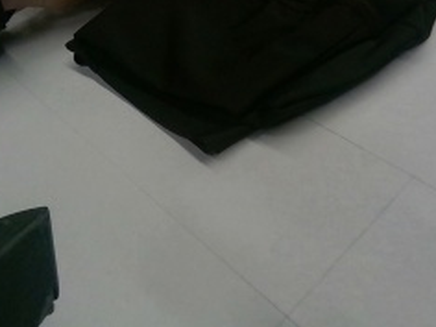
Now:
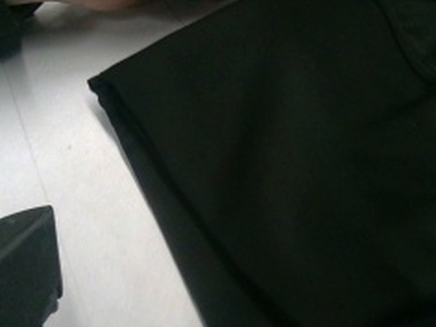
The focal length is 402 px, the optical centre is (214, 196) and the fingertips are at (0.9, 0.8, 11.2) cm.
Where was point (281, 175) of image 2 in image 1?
[195, 55]
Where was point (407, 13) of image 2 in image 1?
out of view
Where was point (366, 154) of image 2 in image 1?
[238, 36]
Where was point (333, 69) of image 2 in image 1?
[211, 5]
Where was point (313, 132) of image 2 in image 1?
[206, 33]
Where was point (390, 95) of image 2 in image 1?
[246, 9]
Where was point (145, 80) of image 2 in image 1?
[102, 30]
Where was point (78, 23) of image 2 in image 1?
[40, 27]
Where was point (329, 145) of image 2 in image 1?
[217, 37]
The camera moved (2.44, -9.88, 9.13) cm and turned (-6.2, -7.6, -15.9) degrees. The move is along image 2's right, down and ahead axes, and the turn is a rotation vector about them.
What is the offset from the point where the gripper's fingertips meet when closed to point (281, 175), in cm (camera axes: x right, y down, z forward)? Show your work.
Match in image 1: (195, 55)
Lens distortion: small
With the camera's turn undone = (195, 55) rotated by (6.2, 7.6, 15.9) degrees = (296, 11)
Shift in y = 11 - 175 = -164 px
Pixels from centre = 11 - 196 = -185 px
Depth = (focal length × move down - pixels from centre × move ahead) / shift = (402 × (-9.88) - (-185) × 9.13) / (-164) = (-3971.76 - (-1689.05)) / (-164) = -2282.71 / (-164) = 13.9 cm
Right of the camera = (x - centre x) × depth / focal length = (281 - 214) × 13.9 / 402 = 2.3 cm
Down from the camera = (y - centre y) × depth / focal length = (175 - 196) × 13.9 / 402 = -0.7 cm
Offset = (right, down, depth) - fingertips = (2.3, -0.7, 13.9) - (0.9, 0.8, 11.2) = (1.4, -1.5, 2.7) cm
Would closing now pinch that exact spot? no
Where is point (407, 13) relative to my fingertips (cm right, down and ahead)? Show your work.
Match in image 1: out of view, so can't triangulate
Depth ≈ 16.5 cm
Right of the camera = (x - centre x) × depth / focal length = (407 - 214) × 16.5 / 402 = 7.9 cm
Down from the camera = (y - centre y) × depth / focal length = (13 - 196) × 16.5 / 402 = -7.5 cm
Offset = (right, down, depth) - fingertips = (7.9, -7.5, 16.5) - (0.9, 0.8, 11.2) = (7.0, -8.3, 5.3) cm
Would closing now pinch that exact spot? no
